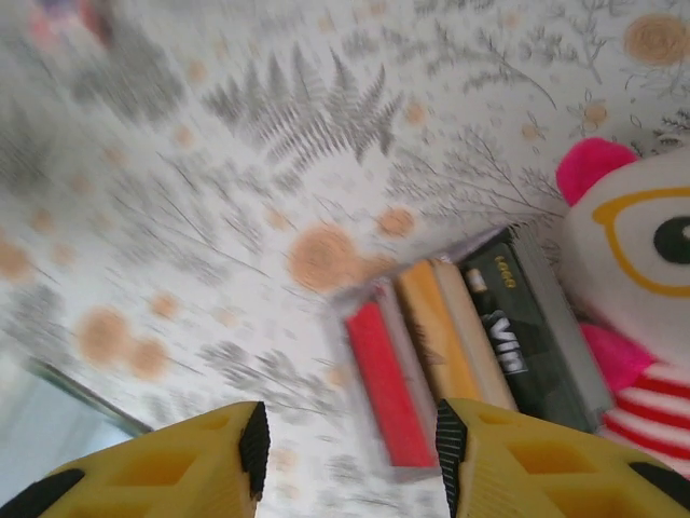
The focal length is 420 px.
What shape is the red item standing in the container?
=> It is a flat, elongated rectangle.
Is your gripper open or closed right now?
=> It's open.
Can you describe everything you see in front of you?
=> I'm looking down at a white surface printed with grey ferns, leafy sprigs and orange-tan round flowers. A pale container holds a row of upright flat items in red, yellow, beige and black, and beside it is a stuffed toy with a white face, yellow glasses and red and white stripes. A blurry pale object with a dark edge is at the lower left, and a small blurry pink item is at the upper left.
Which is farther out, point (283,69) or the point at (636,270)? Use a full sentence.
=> Between point (283,69) and the point at (636,270), the object deeper in the scene is point (283,69).
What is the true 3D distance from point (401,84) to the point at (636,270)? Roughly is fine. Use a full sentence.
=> The distance of point (401,84) from the point at (636,270) is about 20 cm.
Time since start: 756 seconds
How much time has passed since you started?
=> 756 seconds have passed since the start.
